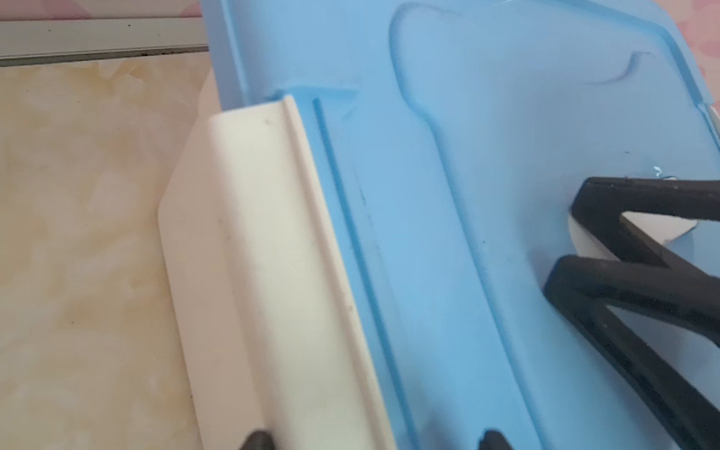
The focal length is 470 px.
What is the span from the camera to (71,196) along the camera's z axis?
237mm

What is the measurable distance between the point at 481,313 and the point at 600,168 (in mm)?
98

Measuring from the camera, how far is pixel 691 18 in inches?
20.07

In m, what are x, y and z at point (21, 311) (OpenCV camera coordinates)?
(-0.147, 0.034, 0.214)

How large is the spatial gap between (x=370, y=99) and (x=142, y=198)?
0.599 ft

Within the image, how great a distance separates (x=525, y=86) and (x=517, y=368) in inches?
3.67

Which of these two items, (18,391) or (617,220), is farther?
(18,391)

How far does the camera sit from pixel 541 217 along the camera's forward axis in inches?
5.85

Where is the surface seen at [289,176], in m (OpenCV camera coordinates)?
(-0.014, -0.009, 0.096)

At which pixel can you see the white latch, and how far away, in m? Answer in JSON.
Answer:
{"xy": [271, 235], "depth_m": 0.093}

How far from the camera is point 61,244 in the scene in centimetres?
22.9

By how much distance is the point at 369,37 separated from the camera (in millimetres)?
123

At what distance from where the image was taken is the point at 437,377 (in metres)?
0.105

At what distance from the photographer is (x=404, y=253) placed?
4.33 inches

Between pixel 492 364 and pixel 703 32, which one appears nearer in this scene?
pixel 492 364

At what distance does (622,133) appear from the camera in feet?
0.669

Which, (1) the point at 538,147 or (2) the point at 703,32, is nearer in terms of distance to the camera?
(1) the point at 538,147

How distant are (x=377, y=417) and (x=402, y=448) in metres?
0.010
